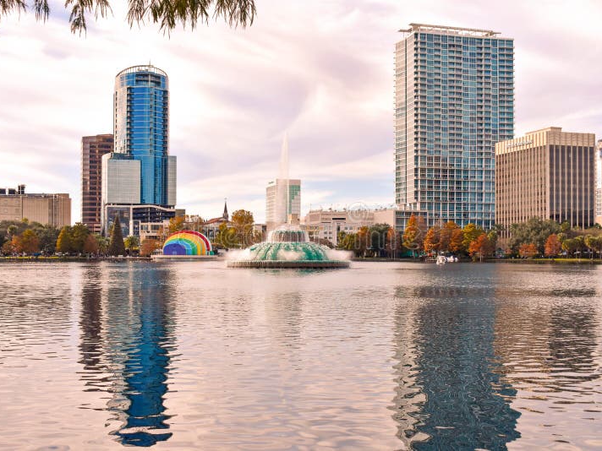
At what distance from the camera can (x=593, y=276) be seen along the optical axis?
3051 inches

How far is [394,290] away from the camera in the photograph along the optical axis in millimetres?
51551

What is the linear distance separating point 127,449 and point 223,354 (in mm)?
9486

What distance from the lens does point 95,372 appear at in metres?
18.8

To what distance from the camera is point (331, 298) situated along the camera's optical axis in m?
43.1

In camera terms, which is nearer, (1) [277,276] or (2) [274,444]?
(2) [274,444]

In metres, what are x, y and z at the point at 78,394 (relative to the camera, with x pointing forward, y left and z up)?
(16.05, 5.19, -3.95)

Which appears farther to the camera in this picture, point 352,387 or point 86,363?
point 86,363

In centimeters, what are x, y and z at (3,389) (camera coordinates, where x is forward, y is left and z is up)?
(1667, 719, -398)

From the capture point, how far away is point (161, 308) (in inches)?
1446

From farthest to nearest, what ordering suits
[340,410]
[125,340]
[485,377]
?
[125,340] > [485,377] > [340,410]

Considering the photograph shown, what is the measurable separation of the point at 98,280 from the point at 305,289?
24.5 metres

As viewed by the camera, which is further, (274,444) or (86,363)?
(86,363)

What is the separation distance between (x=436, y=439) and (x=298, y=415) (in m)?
2.99

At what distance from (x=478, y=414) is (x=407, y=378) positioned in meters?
3.59

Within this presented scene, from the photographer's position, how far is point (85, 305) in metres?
38.8

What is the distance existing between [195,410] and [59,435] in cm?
288

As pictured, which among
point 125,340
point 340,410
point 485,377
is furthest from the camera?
point 125,340

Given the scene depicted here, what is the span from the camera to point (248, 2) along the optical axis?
38.2 feet

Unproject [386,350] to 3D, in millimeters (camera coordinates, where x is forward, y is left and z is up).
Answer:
(22249, -2782, -4070)

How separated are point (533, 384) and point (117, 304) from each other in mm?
27315

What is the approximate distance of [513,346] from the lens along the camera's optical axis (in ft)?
76.4

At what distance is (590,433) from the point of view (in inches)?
513
